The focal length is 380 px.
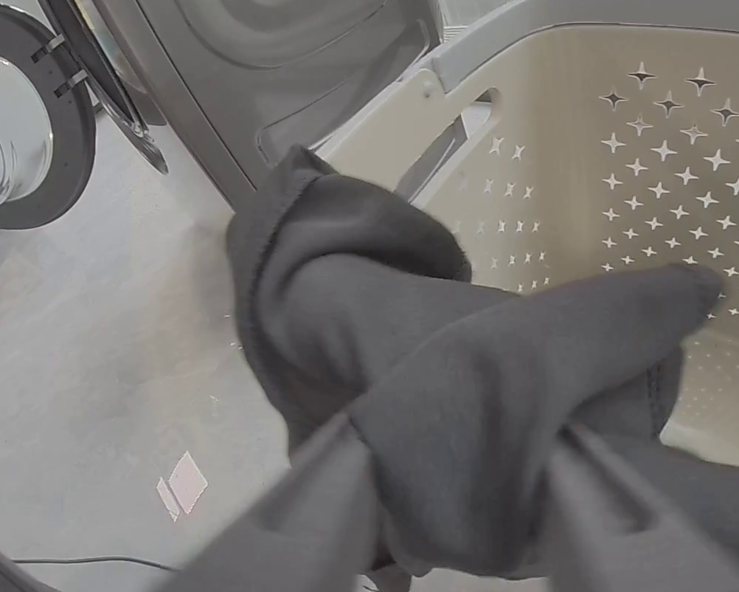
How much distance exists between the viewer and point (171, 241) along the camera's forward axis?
913 mm

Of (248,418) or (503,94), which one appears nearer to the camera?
(503,94)

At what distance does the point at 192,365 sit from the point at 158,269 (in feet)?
1.114

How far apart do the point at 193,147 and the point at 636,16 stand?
365mm

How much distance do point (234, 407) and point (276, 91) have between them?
0.424 meters

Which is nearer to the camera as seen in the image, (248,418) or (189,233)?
(248,418)

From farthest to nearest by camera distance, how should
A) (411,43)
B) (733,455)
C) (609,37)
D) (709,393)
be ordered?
(411,43) → (709,393) → (733,455) → (609,37)

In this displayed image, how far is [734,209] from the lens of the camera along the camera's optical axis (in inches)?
7.93

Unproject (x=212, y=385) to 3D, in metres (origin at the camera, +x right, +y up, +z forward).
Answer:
(-0.240, -0.142, 0.595)

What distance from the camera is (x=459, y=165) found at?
0.214m

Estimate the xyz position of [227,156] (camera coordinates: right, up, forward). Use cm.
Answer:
(-13.9, 12.6, 34.5)

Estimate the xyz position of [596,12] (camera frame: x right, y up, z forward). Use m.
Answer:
(0.138, 0.172, 0.167)

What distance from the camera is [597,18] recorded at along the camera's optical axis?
0.170 meters

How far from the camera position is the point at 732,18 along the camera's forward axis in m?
0.113

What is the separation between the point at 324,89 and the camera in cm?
38.0

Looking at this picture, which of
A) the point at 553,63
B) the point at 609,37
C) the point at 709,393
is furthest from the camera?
the point at 709,393

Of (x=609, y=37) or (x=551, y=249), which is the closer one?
(x=609, y=37)

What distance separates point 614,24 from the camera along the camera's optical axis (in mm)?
166

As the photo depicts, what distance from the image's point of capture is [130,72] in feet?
0.873

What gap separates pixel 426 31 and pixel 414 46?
3.6cm

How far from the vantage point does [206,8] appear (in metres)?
0.264

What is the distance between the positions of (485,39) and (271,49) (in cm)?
23.2

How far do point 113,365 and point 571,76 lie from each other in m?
0.880
